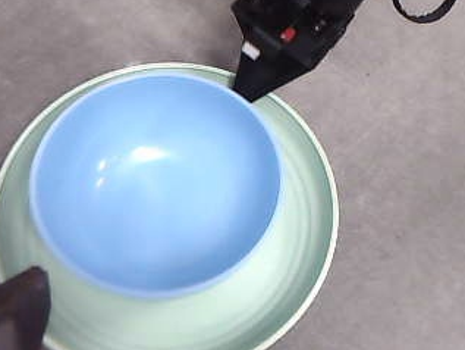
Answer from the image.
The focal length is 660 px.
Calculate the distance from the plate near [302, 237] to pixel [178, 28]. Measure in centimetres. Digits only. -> 19.2
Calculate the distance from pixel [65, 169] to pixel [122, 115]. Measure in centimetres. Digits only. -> 4.8
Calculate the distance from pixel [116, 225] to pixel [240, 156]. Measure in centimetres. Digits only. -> 8.4
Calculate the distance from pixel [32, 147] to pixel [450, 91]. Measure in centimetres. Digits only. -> 29.3
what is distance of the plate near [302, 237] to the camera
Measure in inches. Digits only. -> 15.9
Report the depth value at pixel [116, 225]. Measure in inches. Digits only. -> 15.8
